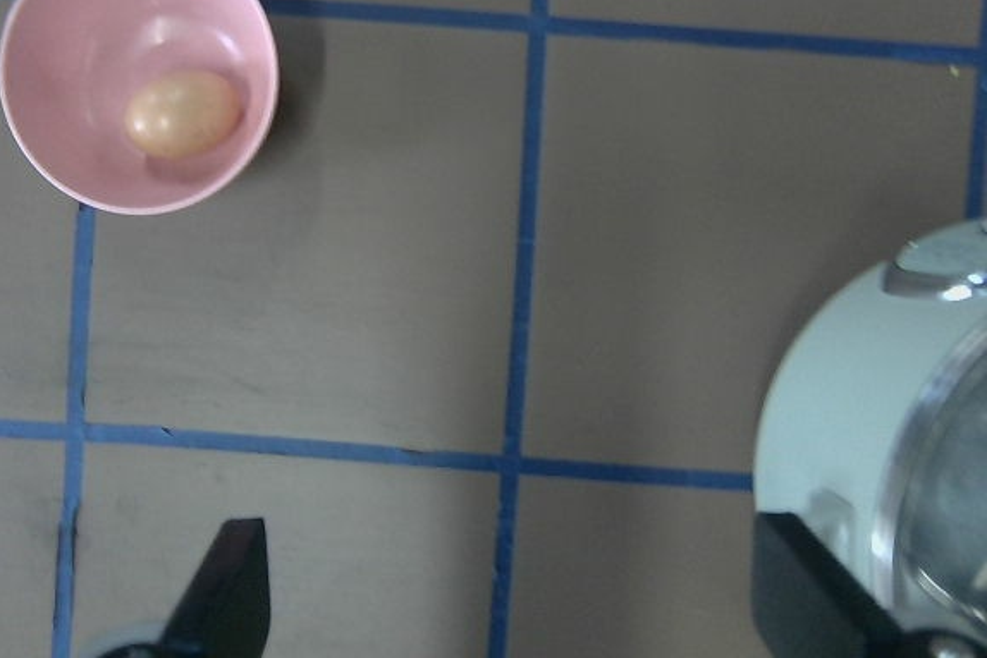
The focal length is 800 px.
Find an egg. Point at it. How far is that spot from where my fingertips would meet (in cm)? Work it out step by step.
Where the fingertips would meet: at (503, 534), depth: about 16.0 cm
Egg: at (183, 112), depth: about 40.5 cm
Ahead = object depth - fingertip depth = 40.5 - 16.0 = 24.5 cm
Right of the fingertips: about -14.3 cm
Down from the fingertips: about -12.7 cm
Straight-line distance = sqrt(ahead^2 + right^2 + down^2) = sqrt(24.5^2 + (-14.3)^2 + (-12.7)^2) = 31.1 cm
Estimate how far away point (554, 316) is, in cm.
43.8
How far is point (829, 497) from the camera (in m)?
0.326
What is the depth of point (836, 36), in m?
0.433
